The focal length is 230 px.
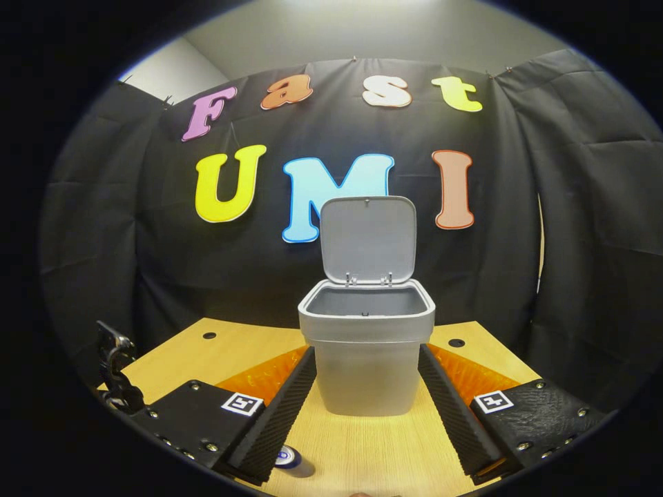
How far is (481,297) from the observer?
0.65 m

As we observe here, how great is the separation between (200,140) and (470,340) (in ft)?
4.43

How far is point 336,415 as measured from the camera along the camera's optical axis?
0.31 m

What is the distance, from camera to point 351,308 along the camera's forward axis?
1.477 feet

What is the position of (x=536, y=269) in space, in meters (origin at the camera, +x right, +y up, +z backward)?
(0.739, -0.081, -0.533)

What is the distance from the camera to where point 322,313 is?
16.07 inches

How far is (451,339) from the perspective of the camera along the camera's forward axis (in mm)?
591

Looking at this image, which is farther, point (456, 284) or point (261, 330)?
point (261, 330)

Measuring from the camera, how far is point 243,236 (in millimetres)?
706

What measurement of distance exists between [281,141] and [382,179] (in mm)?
382

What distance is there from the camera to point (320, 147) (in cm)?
64.7

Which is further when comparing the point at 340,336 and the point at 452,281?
the point at 452,281

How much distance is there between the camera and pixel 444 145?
0.59 metres

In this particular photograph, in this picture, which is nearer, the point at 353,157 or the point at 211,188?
the point at 353,157

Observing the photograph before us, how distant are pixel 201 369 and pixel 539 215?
47.73 inches

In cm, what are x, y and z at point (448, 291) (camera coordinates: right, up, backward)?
(39.9, -16.9, -66.5)

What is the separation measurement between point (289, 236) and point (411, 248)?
38.9 cm

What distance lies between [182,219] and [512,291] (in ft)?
4.27

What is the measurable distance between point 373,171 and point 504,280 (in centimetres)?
63.3

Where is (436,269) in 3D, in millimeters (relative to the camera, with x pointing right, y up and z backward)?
(340, -78, -656)

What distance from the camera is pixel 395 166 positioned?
2.025 ft
